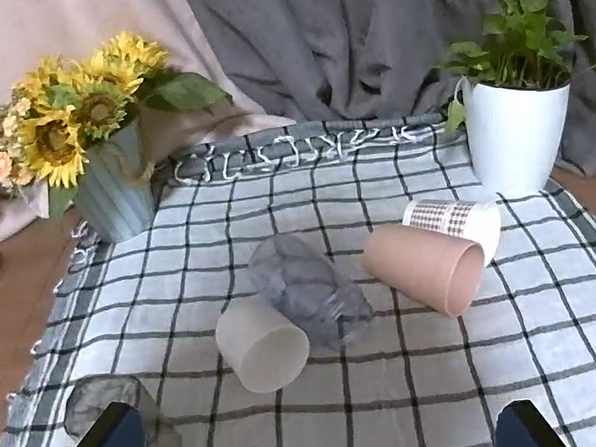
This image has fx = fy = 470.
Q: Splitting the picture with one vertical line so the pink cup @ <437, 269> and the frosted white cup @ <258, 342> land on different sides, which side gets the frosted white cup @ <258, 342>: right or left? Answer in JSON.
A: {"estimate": "left"}
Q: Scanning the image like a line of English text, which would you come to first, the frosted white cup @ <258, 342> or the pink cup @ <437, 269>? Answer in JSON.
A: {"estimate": "the frosted white cup"}
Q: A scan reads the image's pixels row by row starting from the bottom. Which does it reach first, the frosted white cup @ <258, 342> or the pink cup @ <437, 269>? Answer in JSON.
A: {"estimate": "the frosted white cup"}
